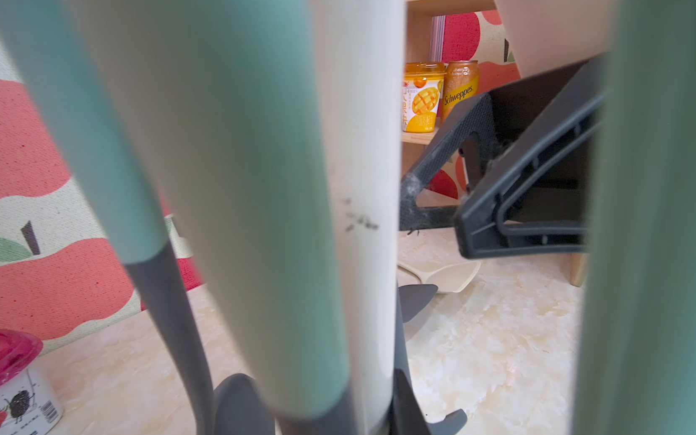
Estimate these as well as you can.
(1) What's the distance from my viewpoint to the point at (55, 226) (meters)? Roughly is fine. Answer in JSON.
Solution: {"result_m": 0.41}
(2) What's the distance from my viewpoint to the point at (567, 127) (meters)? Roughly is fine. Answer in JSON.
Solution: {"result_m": 0.08}
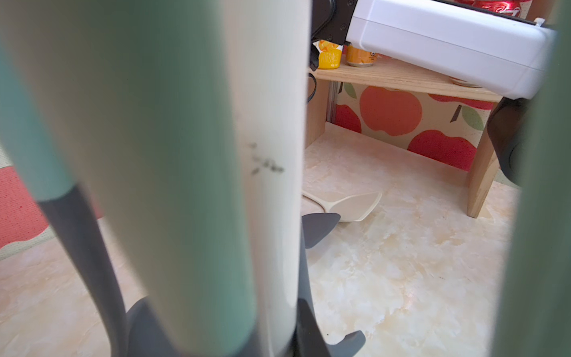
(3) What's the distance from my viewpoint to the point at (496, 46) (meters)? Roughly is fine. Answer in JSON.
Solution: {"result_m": 0.22}
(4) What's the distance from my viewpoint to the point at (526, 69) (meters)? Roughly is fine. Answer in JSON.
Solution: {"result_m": 0.23}
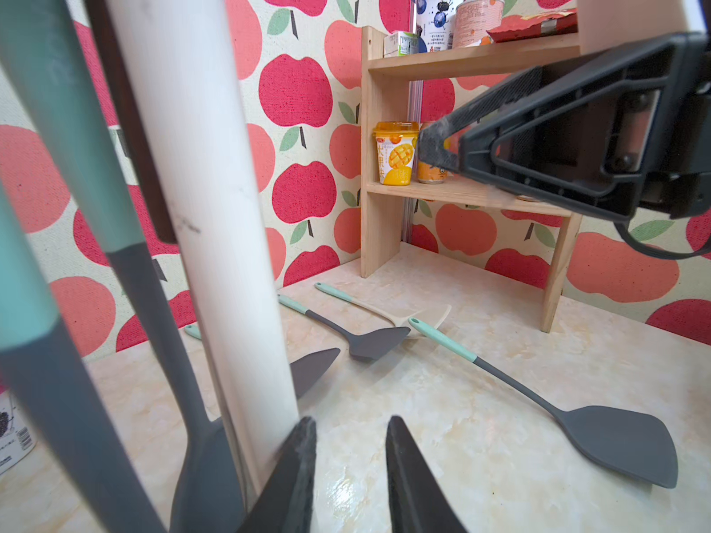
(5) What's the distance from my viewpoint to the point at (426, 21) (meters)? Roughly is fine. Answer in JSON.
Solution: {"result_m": 0.52}
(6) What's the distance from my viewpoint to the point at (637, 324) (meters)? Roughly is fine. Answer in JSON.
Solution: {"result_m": 0.56}
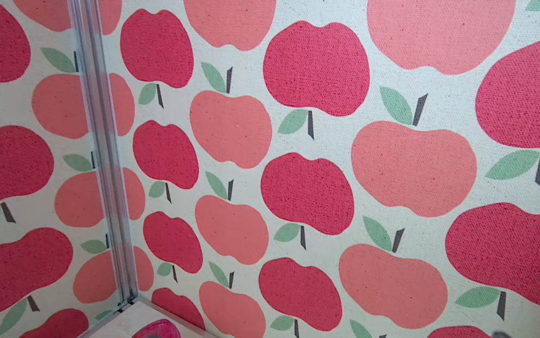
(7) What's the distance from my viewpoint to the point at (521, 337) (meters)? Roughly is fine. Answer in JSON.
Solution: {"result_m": 0.45}
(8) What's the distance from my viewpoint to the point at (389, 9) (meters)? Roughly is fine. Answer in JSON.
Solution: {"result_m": 0.44}
